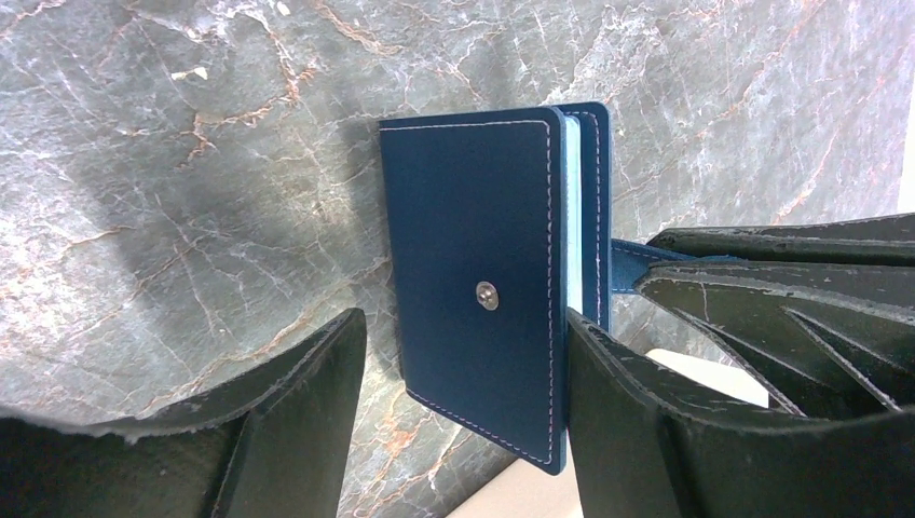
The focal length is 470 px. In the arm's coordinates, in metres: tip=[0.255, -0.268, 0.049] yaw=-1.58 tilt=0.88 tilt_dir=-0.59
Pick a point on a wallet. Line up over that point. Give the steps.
Wallet: at (506, 254)
Going straight down, the gripper lands at: (458, 318)
Error right in the picture ≈ 0.003 m
Error up in the picture ≈ 0.023 m
Picture right, in the arm's axes = (cos(yaw), sin(yaw)) = (cos(-1.58), sin(-1.58)) = (-0.009, -1.000)
Picture up, in the arm's axes = (-sin(yaw), cos(yaw)) = (1.000, -0.009)
Move = error right × picture right + error up × picture up = 0.003 × (-0.009, -1.000) + 0.023 × (1.000, -0.009) = (0.023, -0.003) m
Target = tip + move = (0.255, -0.268) + (0.023, -0.003) = (0.278, -0.271) m
Distance to move = √(0.023² + (-0.003)²) = 0.023 m
Lined up before the move (within 0.02 m)? 0.023 ≥ 0.02, so no
